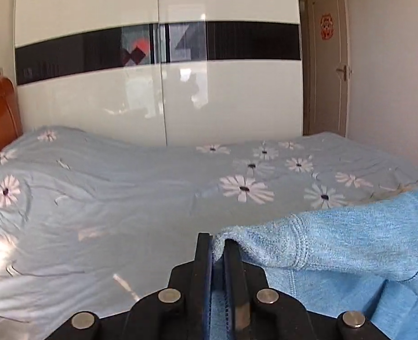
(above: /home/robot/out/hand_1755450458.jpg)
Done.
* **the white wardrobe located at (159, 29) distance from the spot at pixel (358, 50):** 2.14 m
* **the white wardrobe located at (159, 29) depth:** 1.67 m
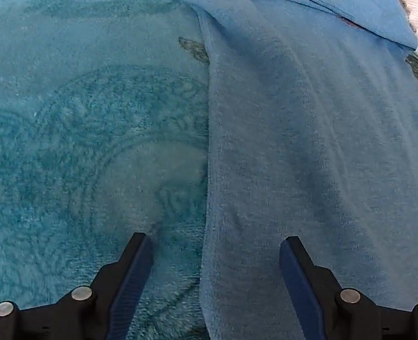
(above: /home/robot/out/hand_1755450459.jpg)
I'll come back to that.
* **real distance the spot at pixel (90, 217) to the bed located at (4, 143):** 0.07 m
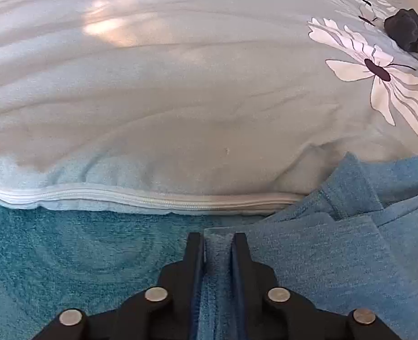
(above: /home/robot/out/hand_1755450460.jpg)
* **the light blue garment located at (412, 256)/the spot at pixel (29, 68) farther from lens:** the spot at pixel (29, 68)
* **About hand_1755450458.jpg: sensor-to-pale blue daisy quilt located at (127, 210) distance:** 0.94 m
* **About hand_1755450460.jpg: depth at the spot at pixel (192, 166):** 0.15 m
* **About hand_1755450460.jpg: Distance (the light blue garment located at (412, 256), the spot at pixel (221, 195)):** 0.12 m
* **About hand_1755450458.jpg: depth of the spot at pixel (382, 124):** 2.39 m
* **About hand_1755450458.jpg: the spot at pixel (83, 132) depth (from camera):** 1.49 m
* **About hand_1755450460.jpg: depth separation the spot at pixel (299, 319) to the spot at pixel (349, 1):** 0.45 m
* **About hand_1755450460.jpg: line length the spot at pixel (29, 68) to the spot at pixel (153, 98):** 0.11 m
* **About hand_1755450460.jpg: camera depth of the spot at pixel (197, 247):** 0.11 m
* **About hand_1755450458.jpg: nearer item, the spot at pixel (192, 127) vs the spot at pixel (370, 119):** the spot at pixel (192, 127)
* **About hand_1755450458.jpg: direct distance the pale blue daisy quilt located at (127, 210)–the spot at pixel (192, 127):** 1.08 m
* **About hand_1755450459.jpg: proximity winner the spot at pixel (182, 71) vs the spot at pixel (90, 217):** the spot at pixel (90, 217)
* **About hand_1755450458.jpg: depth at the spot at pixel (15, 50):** 1.49 m
